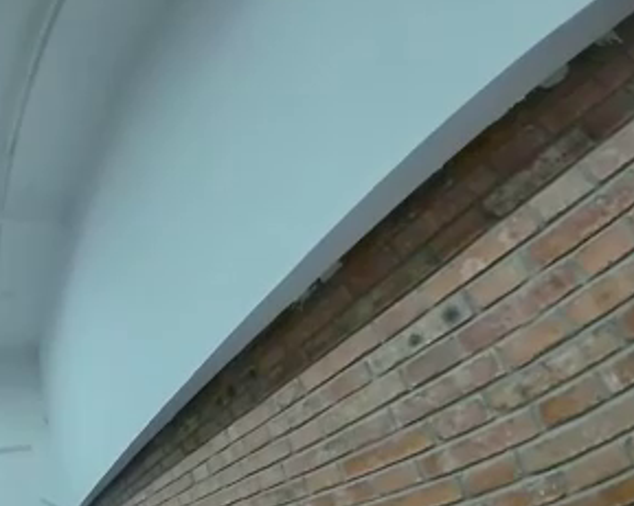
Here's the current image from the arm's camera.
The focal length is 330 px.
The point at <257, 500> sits 78.7 cm from the camera.
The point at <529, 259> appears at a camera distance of 57.1 cm.
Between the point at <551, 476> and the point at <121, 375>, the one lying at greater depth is the point at <121, 375>.
